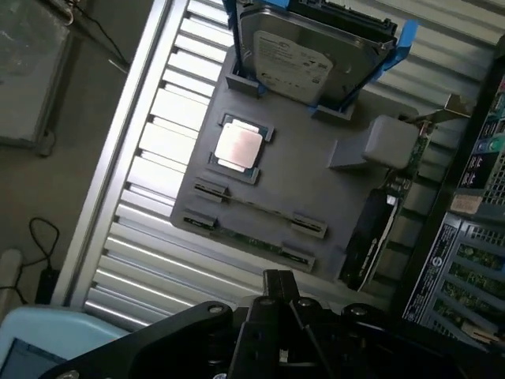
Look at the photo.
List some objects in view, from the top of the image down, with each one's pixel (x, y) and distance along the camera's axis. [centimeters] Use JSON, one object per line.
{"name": "computer processor chip", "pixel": [309, 52], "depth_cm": 21.5}
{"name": "computer processor chip", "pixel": [238, 145], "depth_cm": 32.1}
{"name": "gray plastic tray", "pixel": [293, 174], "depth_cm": 33.5}
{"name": "black power adapter", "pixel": [48, 279], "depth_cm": 121.4}
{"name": "black computer case", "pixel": [452, 284], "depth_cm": 30.1}
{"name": "light blue device", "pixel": [34, 340], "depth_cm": 31.0}

